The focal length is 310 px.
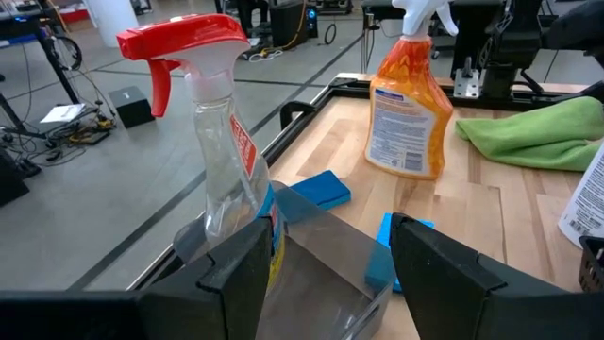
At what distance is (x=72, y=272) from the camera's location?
1.51 meters

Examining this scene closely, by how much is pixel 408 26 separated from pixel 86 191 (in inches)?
93.13

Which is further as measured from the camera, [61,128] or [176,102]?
[176,102]

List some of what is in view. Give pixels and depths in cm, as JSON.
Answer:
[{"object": "white trigger", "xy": [418, 16], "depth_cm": 37.3}, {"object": "red trigger", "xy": [161, 87], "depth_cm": 20.4}]

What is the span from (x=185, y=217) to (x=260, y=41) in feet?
12.20

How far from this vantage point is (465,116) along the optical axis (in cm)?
62.9

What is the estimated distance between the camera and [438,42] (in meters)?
3.34

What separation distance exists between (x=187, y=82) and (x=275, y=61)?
13.720ft

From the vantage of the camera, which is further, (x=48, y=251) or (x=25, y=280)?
(x=48, y=251)

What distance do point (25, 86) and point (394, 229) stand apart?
5229mm

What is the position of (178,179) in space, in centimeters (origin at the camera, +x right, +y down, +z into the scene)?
(-85.5, 4.7, 207.4)

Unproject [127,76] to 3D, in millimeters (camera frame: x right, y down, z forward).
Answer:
(-2278, -1237, 3908)

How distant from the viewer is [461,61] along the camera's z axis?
953 millimetres

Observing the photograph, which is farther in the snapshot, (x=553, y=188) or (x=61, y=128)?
(x=61, y=128)

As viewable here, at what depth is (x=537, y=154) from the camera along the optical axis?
1.582 feet

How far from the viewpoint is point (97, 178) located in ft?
7.17

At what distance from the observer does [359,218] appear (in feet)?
1.38

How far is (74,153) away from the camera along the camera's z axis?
253.1 cm
